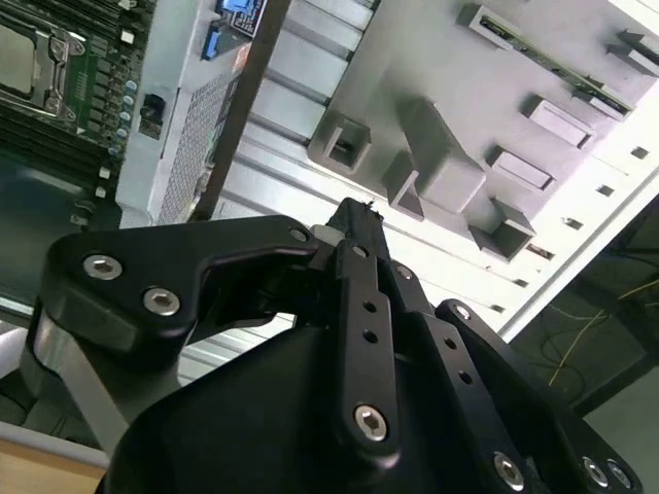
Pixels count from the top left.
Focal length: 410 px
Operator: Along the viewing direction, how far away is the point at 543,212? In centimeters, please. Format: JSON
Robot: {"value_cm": 38}
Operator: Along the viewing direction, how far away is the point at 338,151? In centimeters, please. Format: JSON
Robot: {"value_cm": 33}
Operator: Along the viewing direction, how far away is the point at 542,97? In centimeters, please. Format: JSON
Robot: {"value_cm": 31}
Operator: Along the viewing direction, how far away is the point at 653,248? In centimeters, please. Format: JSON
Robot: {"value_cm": 119}
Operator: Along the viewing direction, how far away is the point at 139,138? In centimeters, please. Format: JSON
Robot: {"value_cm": 19}
